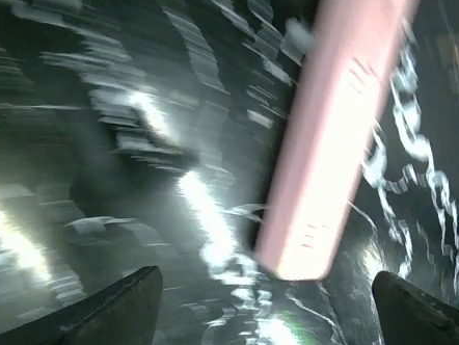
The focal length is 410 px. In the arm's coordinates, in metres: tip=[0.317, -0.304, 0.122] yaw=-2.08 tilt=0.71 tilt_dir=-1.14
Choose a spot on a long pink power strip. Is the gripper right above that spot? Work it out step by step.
Long pink power strip: pixel (366, 8)
Spot straight below the gripper: (185, 205)
Error right in the picture ≈ 0.100 m
Error up in the picture ≈ 0.112 m
Picture right, in the arm's axes = (cos(yaw), sin(yaw)) = (cos(-2.08), sin(-2.08)) = (-0.487, -0.873)
Picture up, in the arm's axes = (-sin(yaw), cos(yaw)) = (0.873, -0.487)
Move = error right · picture right + error up · picture up = 0.100 · (-0.487, -0.873) + 0.112 · (0.873, -0.487) = (0.049, -0.142) m
Target = tip + move = (0.317, -0.304) + (0.049, -0.142) = (0.366, -0.446) m
Distance to move = √(0.049² + (-0.142)²) = 0.150 m
Lined up (within 0.02 m)? 0.150 ≥ 0.02, so no
